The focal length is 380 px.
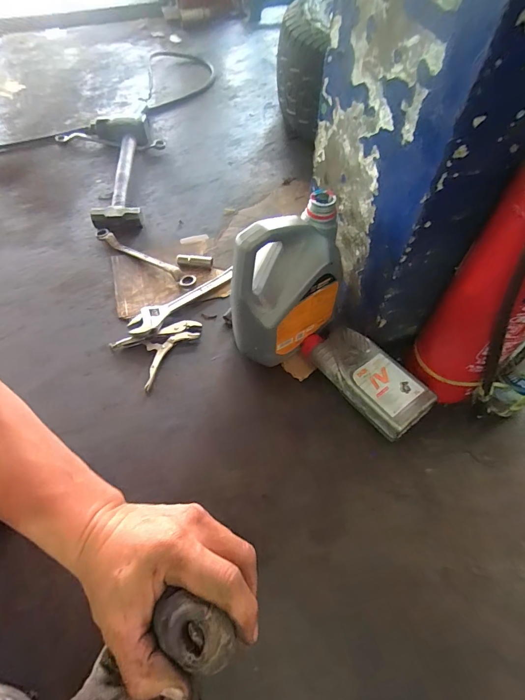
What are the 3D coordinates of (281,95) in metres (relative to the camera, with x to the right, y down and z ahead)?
(0.056, -0.741, 1.101)

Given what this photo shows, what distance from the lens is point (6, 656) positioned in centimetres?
48.5

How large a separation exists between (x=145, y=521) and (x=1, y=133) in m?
1.47

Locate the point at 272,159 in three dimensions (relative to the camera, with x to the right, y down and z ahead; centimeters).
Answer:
(3.0, -57.0, 113.1)

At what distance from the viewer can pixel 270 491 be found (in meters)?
0.59

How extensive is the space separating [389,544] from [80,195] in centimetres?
110.2

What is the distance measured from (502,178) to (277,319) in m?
0.34

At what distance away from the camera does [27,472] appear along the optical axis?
274 mm

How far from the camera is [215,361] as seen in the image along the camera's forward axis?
28.61 inches

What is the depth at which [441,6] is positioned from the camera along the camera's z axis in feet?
1.17

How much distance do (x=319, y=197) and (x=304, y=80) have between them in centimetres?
64.6

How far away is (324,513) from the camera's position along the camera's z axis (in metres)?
0.57

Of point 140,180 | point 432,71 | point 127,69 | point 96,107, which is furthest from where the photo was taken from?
point 127,69

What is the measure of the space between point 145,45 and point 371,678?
2112mm

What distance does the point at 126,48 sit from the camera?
59.79 inches

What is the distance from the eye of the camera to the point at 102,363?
730 millimetres

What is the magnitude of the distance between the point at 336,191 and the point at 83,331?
1.863 feet

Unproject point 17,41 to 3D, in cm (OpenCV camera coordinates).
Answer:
(-104.3, -131.5, 161.1)

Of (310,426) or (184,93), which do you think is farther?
(184,93)

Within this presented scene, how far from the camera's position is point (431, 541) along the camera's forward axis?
550 mm

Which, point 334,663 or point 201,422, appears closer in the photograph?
point 334,663

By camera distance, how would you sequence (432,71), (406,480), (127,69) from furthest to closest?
(127,69) > (406,480) > (432,71)

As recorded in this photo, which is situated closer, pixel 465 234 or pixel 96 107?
pixel 465 234
